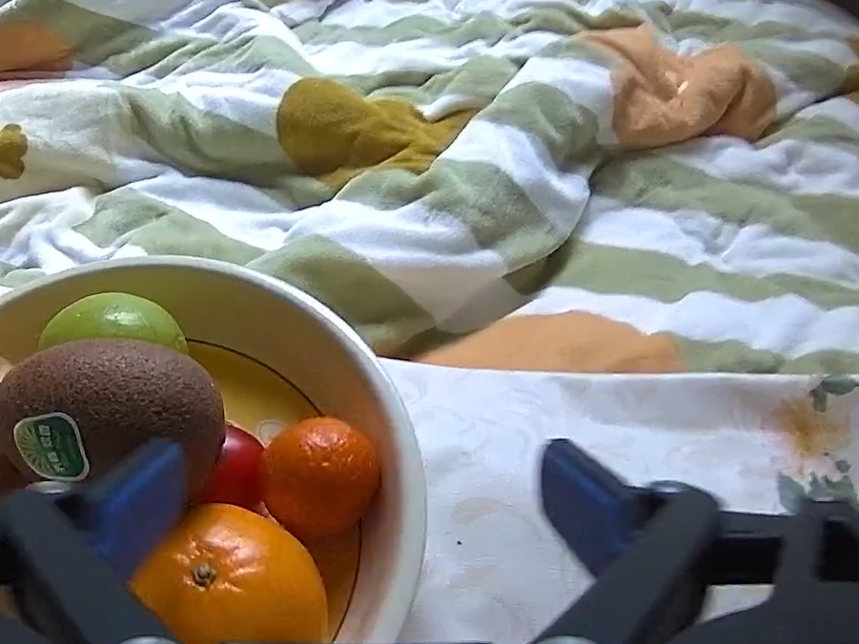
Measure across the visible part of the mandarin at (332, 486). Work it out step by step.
Actual size ~ 3.3 cm
Opposite edges: (273, 438), (366, 514)
Size in the image = sqrt((366 - 273)**2 + (514 - 438)**2) = 120 px
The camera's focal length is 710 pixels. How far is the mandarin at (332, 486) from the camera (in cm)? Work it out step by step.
Depth = focal length * actual size / size in the image = 710 * 3.3 / 120 = 19.5 cm
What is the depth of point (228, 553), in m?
0.16
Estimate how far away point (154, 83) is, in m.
0.70
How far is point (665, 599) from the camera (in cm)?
6.6
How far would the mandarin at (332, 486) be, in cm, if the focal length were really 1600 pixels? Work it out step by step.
Depth = focal length * actual size / size in the image = 1600 * 3.3 / 120 = 44.0 cm
